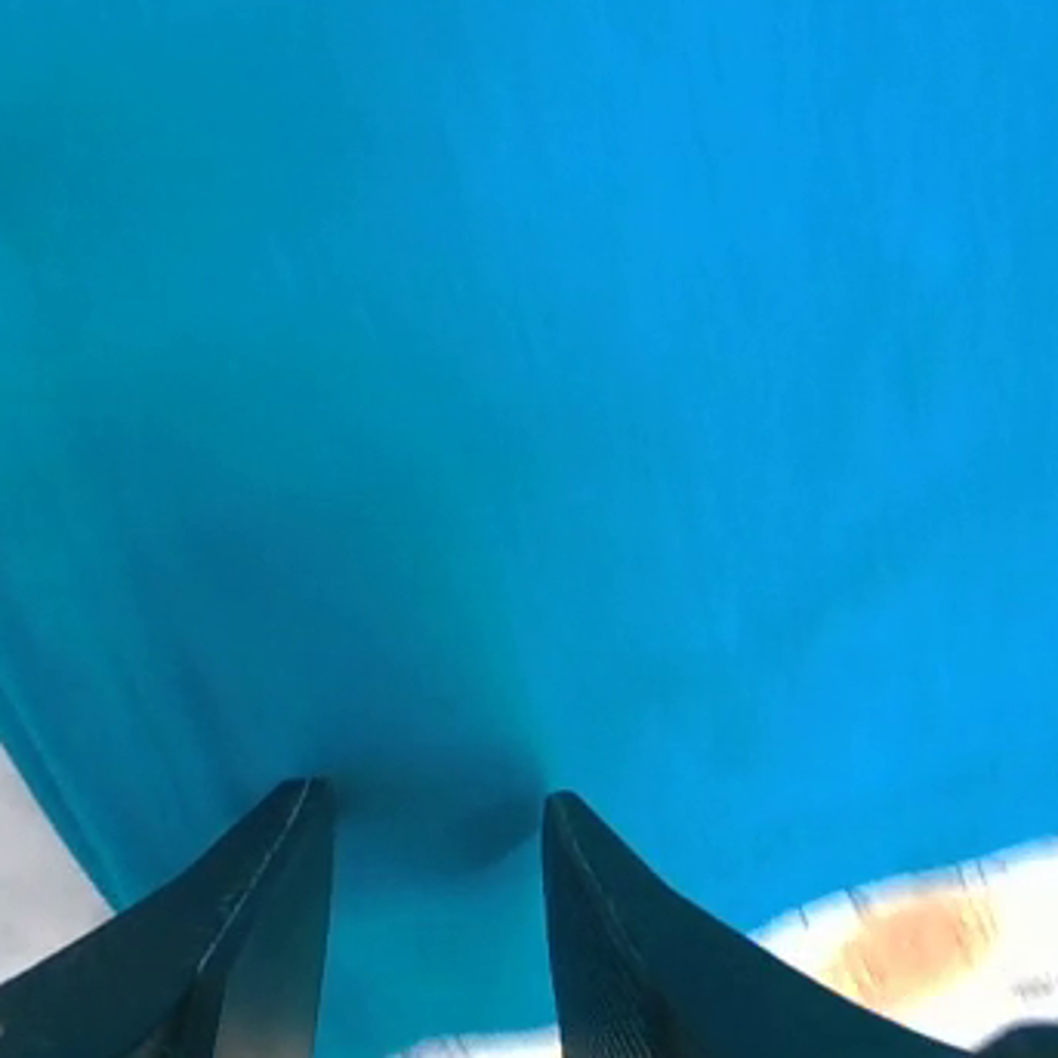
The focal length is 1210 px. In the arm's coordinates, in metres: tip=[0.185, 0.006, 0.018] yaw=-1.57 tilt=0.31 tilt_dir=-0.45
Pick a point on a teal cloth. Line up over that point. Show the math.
Teal cloth: pixel (809, 387)
Going straight down, the gripper lands at: (420, 773)
Offset right in the image ≈ 0.042 m
Offset up in the image ≈ 0.050 m
Image right, in the arm's axes = (cos(yaw), sin(yaw)) = (cos(-1.57), sin(-1.57)) = (0.001, -1.000)
Image up, in the arm's axes = (-sin(yaw), cos(yaw)) = (1.000, 0.001)
Move = offset right × image right + offset up × image up = 0.042 × (0.001, -1.000) + 0.050 × (1.000, 0.001) = (0.050, -0.042) m
Goal = tip + move = (0.185, 0.006) + (0.050, -0.042) = (0.235, -0.036) m
Length of the move = √(0.050² + (-0.042)²) = 0.065 m
Lined up before moving (within 0.02 m)? 0.065 ≥ 0.02, so no
